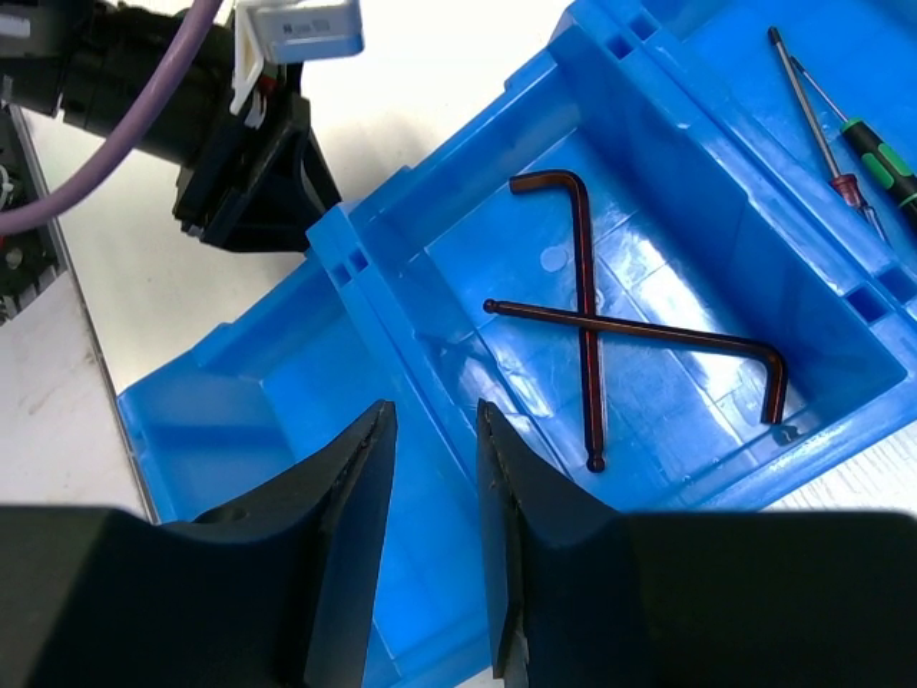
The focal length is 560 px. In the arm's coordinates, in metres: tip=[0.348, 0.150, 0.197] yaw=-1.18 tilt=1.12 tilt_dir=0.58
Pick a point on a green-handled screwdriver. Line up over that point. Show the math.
Green-handled screwdriver: pixel (879, 154)
Where the gripper would land: (562, 440)
Error right in the picture ≈ 0.160 m
Error up in the picture ≈ 0.135 m
Picture right, in the arm's axes = (cos(yaw), sin(yaw)) = (cos(-1.18), sin(-1.18)) = (0.381, -0.925)
Picture up, in the arm's axes = (-sin(yaw), cos(yaw)) = (0.925, 0.381)
Move = error right × picture right + error up × picture up = 0.160 × (0.381, -0.925) + 0.135 × (0.925, 0.381) = (0.186, -0.097) m
Goal = tip + move = (0.348, 0.150) + (0.186, -0.097) = (0.534, 0.053) m
Length of the move = √(0.186² + (-0.097)²) = 0.210 m
Lined up before the move (within 0.02 m)? 0.210 ≥ 0.02, so no
